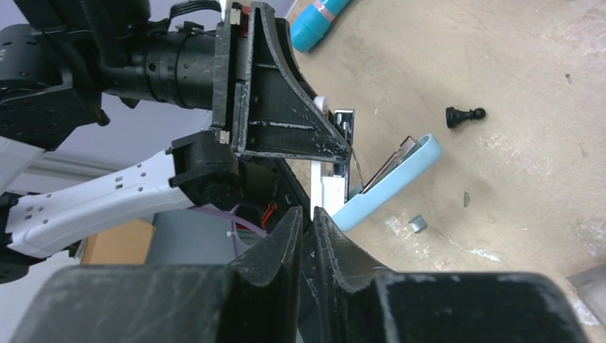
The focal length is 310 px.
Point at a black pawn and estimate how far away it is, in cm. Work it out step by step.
Position in the image: (457, 116)
Edge pixels: (446, 117), (484, 117)
Size in the image = 484 - 446 = 38 px
Actual size: about 3.3 cm
Depth = focal length * actual size / size in the image = 310 * 3.3 / 38 = 26.9 cm
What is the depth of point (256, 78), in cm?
21.2
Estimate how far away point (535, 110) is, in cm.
25.9
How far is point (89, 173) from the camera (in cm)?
63.1
